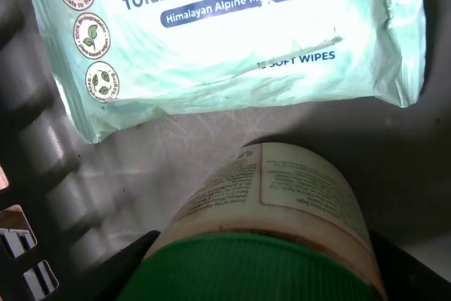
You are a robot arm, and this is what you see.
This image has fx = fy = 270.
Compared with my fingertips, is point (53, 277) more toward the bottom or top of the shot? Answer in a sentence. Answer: Point (53, 277) is nearer the bottom of the shot than the fingertips.
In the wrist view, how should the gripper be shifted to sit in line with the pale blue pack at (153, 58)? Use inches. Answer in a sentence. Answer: Move the gripper 1.3 inches left and 2.4 inches up.
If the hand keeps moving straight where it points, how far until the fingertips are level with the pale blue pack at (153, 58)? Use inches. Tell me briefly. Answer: Around 0.8 inches forward.
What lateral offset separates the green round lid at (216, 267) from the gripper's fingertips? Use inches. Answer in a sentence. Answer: My estimate is 0.3 inches left.
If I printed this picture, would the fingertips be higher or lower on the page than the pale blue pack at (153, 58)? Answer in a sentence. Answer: The fingertips are lower in the picture.
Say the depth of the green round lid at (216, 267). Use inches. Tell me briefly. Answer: About 2.1 inches from the camera.
